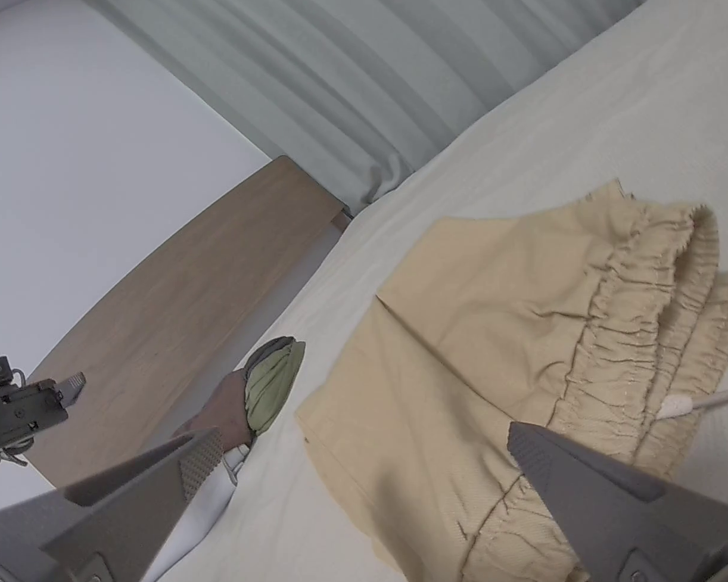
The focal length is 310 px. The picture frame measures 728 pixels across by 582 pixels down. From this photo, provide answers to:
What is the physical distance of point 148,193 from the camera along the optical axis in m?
1.01

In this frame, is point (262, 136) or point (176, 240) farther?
point (262, 136)

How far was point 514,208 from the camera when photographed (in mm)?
298

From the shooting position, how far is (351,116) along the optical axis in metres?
1.11

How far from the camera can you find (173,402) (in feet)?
2.65

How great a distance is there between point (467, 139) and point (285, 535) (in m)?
0.94

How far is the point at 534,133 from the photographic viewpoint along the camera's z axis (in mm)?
407

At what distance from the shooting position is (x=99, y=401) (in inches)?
27.42

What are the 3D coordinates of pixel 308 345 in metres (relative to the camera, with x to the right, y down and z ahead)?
(-0.097, 0.095, 0.533)

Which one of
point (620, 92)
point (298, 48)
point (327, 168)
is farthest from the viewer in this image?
point (327, 168)

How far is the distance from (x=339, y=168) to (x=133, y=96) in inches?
41.70

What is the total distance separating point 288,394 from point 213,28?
1.49 meters

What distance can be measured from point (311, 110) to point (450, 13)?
643 mm

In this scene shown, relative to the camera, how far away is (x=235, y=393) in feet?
1.60

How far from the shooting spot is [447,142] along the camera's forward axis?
102.0 cm

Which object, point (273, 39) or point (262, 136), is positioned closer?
point (273, 39)

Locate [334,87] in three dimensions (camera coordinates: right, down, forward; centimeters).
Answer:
(-11.0, -75.7, 101.8)

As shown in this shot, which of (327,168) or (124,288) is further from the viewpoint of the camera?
(327,168)

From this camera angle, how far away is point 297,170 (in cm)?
134.7

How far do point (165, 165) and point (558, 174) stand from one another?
1359 mm

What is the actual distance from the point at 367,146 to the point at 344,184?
19.4 cm

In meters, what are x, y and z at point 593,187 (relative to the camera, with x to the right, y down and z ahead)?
(0.187, -0.082, 0.208)

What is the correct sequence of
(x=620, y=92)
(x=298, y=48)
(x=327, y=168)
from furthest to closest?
1. (x=327, y=168)
2. (x=298, y=48)
3. (x=620, y=92)
